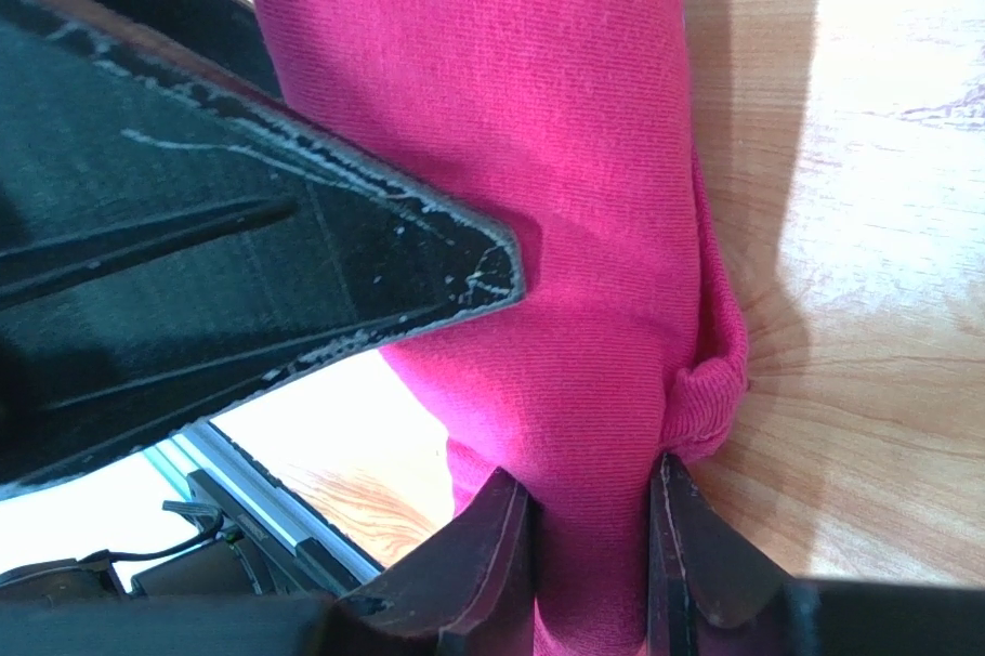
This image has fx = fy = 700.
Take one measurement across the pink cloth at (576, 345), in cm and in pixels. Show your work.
Actual span ≈ 6.3 cm
Opposite edges: (420, 398), (731, 293)
Apparent span = sqrt((731 - 420)^2 + (398 - 293)^2) = 328 px
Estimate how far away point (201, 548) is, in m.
0.417
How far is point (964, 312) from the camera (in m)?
0.113
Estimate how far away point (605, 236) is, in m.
0.117
